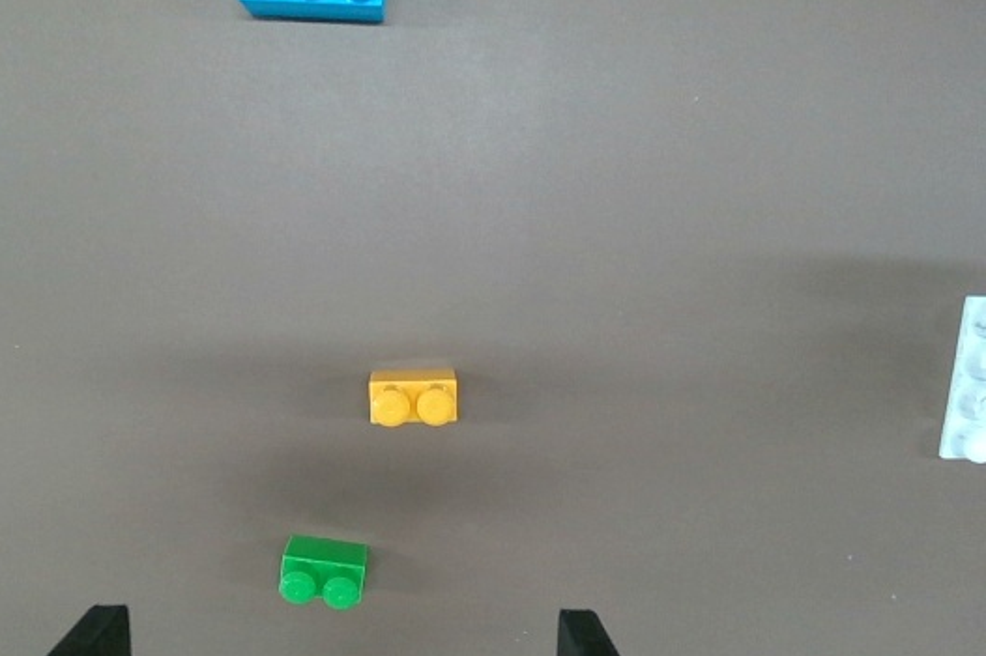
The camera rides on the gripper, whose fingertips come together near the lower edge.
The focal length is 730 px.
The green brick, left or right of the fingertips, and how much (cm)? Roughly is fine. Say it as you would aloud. Four centimetres to the left
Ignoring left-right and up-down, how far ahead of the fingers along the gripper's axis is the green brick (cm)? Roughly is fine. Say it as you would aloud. Thirty-six centimetres
